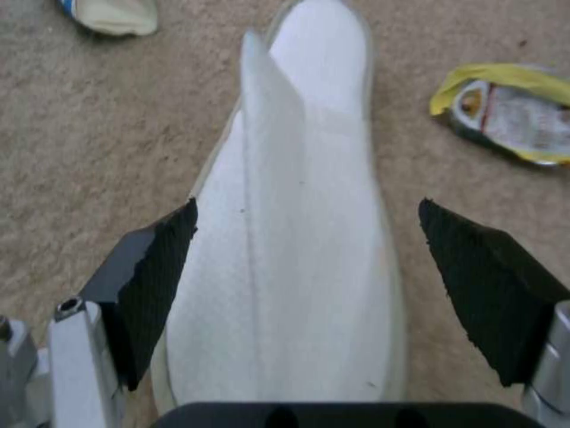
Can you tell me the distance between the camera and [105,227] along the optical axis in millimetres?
148

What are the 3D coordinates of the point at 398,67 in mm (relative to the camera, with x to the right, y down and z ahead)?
(95, -92, 237)

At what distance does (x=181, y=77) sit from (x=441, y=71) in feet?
0.689

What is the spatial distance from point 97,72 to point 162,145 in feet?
0.260

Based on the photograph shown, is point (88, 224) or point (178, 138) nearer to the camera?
point (88, 224)

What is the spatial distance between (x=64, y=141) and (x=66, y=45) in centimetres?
8.5

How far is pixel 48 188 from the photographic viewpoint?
5.98 inches

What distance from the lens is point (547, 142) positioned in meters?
0.198

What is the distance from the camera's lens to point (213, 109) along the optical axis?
0.193 metres

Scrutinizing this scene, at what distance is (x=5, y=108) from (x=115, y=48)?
0.248ft

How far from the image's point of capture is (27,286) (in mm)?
129

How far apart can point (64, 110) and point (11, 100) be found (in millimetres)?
34

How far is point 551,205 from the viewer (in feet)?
0.588

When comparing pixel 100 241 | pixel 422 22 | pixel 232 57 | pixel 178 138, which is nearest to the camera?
pixel 100 241

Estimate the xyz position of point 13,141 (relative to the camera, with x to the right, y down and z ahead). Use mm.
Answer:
(-159, -32, 165)

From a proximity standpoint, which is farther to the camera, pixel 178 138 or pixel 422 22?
pixel 422 22

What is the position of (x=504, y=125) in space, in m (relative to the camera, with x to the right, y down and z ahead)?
(0.158, -0.048, 0.203)

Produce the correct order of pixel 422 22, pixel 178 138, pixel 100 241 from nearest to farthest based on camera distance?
pixel 100 241 < pixel 178 138 < pixel 422 22

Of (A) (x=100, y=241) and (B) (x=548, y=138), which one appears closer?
(A) (x=100, y=241)

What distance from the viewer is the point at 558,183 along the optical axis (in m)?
0.190

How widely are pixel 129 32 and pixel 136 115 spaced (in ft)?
0.271

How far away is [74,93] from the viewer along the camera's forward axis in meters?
0.189

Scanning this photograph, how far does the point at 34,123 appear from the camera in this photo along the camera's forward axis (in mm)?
173
